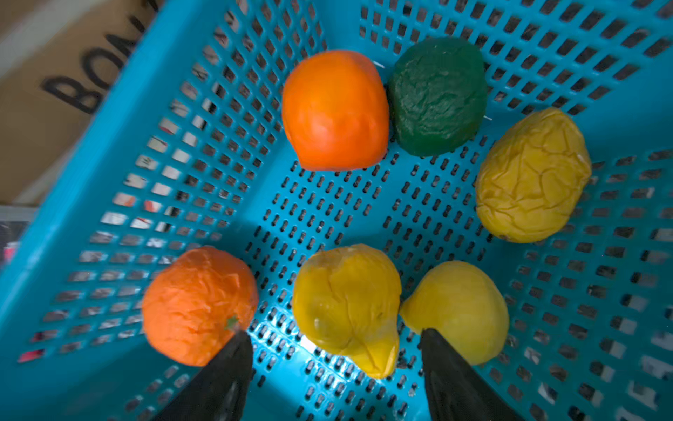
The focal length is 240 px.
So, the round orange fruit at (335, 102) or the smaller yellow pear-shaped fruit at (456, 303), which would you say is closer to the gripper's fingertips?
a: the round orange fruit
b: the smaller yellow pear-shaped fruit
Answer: b
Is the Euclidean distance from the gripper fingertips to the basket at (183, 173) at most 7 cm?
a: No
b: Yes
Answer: a
